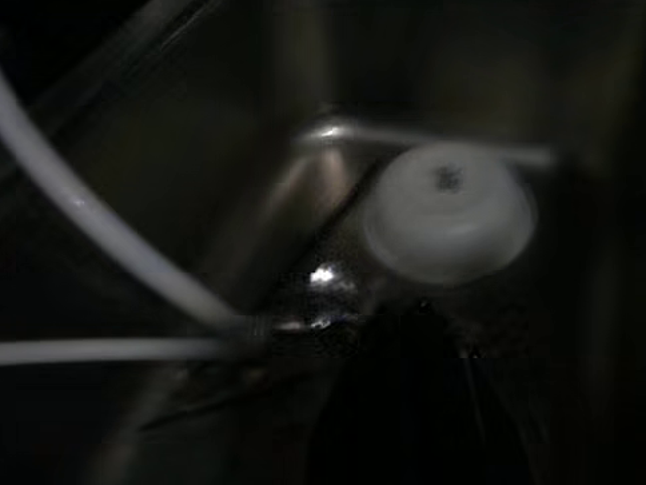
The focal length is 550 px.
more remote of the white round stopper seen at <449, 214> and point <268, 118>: point <268, 118>
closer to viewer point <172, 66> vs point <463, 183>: point <172, 66>
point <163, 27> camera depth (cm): 38
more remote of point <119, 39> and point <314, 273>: point <314, 273>
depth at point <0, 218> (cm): 29
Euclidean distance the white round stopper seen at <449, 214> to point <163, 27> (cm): 25
